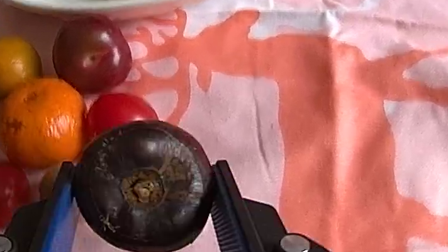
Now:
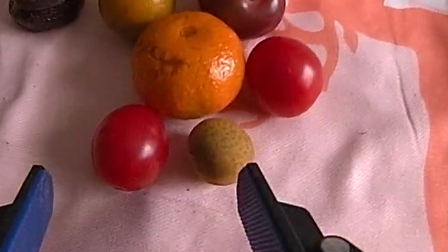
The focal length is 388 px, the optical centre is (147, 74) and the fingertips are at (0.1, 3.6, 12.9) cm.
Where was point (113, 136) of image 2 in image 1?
out of view
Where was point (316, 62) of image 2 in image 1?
[148, 109]
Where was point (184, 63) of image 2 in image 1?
[22, 124]
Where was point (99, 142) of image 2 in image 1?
out of view
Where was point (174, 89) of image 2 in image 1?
[18, 147]
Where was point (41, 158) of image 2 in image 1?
out of view
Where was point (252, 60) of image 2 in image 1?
[89, 114]
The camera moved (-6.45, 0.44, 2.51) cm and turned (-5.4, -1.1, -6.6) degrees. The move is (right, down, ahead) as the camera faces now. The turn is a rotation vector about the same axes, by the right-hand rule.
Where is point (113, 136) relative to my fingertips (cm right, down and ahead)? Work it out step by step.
In image 1: out of view, so can't triangulate
Depth by eye ≈ 13.8 cm
Right of the camera = (x - centre x) · depth / focal length = (113 - 147) · 13.8 / 388 = -1.2 cm
Down from the camera = (y - centre y) · depth / focal length = (136 - 74) · 13.8 / 388 = 2.2 cm
From the fingertips = (right, down, depth) - fingertips = (-1.2, 2.2, 13.8) - (0.1, 3.6, 12.9) = (-1.3, -1.4, 0.9) cm
If I closed now, would that point be between the fingertips? maybe
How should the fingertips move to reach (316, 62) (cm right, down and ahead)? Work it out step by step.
In image 1: (148, 109)
Lens distortion: too large to triangulate
Depth by eye ≈ 14.3 cm
Right of the camera ≈ 6.7 cm
Down from the camera ≈ -0.5 cm
From the fingertips = (right, down, depth) - fingertips = (6.7, -0.5, 14.3) - (0.1, 3.6, 12.9) = (6.6, -4.1, 1.4) cm
If I closed now, would that point be between the fingertips? no
